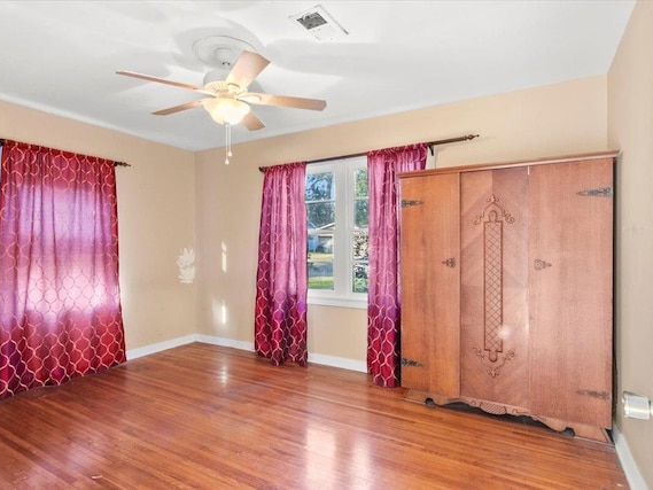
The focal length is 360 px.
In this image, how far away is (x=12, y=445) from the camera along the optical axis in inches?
91.0

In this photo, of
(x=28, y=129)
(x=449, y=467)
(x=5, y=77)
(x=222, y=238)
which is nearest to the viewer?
(x=449, y=467)

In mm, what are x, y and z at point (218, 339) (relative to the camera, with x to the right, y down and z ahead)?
(-1422, 1236, 4694)

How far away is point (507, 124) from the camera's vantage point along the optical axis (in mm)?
3058

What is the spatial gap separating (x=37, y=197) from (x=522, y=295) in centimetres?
415

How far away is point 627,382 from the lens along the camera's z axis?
2143mm

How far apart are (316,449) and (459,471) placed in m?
0.86

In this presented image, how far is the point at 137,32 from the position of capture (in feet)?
7.16

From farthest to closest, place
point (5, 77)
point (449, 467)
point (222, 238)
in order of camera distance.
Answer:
point (222, 238) → point (5, 77) → point (449, 467)

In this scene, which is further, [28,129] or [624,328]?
[28,129]

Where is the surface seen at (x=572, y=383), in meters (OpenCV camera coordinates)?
(1.61, 0.91, 2.38)

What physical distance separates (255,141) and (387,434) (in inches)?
137

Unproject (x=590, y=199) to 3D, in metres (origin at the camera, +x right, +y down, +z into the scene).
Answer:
(1.71, -0.30, 2.35)

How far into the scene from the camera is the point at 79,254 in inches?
139

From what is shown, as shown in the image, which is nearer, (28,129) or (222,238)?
(28,129)

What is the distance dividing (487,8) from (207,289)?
4255mm

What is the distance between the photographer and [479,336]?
2688 millimetres

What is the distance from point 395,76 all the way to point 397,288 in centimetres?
181

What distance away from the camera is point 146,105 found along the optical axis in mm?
3289

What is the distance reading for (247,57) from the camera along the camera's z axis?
6.09 feet

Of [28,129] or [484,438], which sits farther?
[28,129]

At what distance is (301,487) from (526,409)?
1.66 m

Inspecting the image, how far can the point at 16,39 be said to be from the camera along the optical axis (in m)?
2.24
